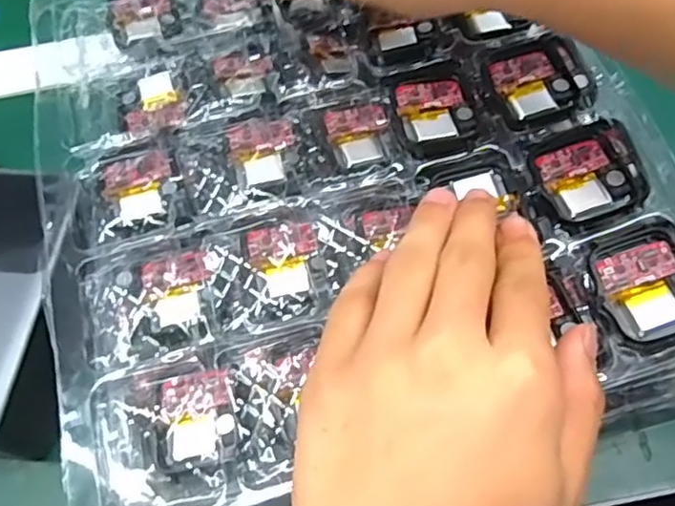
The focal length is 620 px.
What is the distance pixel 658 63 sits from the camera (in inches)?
8.52

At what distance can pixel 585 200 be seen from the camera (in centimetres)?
26.3

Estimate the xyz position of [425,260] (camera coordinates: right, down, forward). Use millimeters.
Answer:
(32, 3, 226)

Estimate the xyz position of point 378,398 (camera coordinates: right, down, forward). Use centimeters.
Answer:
(1.3, 4.5, 19.4)

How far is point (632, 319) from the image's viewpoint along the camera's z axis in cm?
24.0

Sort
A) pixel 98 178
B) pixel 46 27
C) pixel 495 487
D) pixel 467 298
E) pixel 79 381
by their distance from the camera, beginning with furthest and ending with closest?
1. pixel 46 27
2. pixel 98 178
3. pixel 79 381
4. pixel 467 298
5. pixel 495 487

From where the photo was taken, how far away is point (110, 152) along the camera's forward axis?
299mm

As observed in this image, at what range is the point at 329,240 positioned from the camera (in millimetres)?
271

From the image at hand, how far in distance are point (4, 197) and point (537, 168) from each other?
25.5cm

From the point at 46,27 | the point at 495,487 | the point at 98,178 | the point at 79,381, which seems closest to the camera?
the point at 495,487

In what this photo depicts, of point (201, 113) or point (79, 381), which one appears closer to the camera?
point (79, 381)

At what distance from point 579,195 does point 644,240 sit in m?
0.032

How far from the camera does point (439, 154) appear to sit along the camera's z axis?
0.275m

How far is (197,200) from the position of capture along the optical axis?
285mm

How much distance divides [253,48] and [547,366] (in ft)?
0.717

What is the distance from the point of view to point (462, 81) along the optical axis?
290 millimetres

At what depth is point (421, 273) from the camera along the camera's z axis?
22.1cm

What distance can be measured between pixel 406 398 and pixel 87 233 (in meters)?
0.169

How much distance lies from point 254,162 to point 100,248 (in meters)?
0.078

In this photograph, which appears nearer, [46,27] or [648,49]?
[648,49]

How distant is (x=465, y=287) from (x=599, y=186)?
0.094m

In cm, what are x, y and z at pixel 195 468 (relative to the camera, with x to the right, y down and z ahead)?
(-5.3, 8.1, 23.9)

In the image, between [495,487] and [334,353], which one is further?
[334,353]
